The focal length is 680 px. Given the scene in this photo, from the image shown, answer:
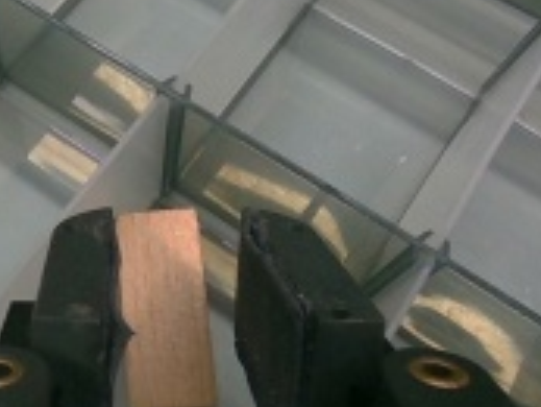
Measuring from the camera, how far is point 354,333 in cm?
7.0

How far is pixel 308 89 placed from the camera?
0.545 ft

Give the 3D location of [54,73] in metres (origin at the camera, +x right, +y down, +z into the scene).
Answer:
(-0.043, -0.026, 0.132)

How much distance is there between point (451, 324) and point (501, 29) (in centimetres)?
6.8

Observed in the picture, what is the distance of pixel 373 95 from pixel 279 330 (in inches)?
3.96

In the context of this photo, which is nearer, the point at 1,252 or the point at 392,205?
the point at 1,252

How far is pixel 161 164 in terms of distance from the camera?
0.130 meters

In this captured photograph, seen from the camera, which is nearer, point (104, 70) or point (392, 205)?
point (104, 70)

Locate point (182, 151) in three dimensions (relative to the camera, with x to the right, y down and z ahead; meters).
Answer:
(-0.016, -0.010, 0.126)

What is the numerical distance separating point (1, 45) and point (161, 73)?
4.0 cm

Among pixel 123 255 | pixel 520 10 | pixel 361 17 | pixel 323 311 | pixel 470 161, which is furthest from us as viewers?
pixel 361 17

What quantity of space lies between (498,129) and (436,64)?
0.182 ft

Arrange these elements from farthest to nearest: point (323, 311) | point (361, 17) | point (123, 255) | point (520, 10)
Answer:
point (361, 17), point (520, 10), point (123, 255), point (323, 311)

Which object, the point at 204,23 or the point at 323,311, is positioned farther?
the point at 204,23

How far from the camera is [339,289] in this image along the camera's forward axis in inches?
3.00

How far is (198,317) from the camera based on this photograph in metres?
0.102

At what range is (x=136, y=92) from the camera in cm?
11.8

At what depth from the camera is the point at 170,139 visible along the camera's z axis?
4.84 inches

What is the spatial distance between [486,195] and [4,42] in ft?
0.359

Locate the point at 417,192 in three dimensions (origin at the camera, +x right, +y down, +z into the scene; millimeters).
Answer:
(31, -2, 161)

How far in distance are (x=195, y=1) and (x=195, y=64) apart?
60mm

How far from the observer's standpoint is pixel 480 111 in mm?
156

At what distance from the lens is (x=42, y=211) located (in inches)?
5.63
